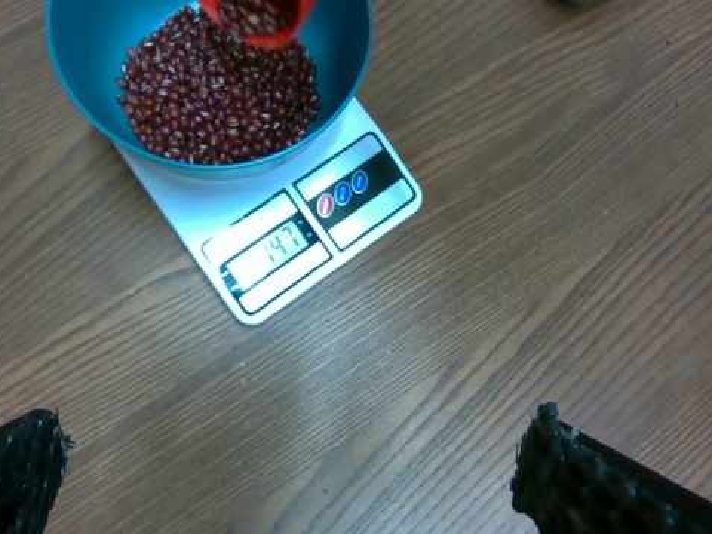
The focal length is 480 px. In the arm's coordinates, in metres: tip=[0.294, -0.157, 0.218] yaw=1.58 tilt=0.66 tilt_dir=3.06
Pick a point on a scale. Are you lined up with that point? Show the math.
Scale: pixel (313, 245)
Going straight down, the gripper lands at: (273, 388)
Offset right in the image ≈ 0.025 m
Offset up in the image ≈ 0.092 m
Image right, in the arm's axes = (cos(yaw), sin(yaw)) = (cos(1.58), sin(1.58)) = (-0.009, 1.000)
Image up, in the arm's axes = (-sin(yaw), cos(yaw)) = (-1.000, -0.009)
Move = offset right · image right + offset up · image up = 0.025 · (-0.009, 1.000) + 0.092 · (-1.000, -0.009) = (-0.092, 0.024) m
New position = tip + move = (0.294, -0.157) + (-0.092, 0.024) = (0.202, -0.133) m
Length of the move = √((-0.092)² + 0.024²) = 0.095 m
Lined up (within 0.02 m)? 0.095 ≥ 0.02, so no
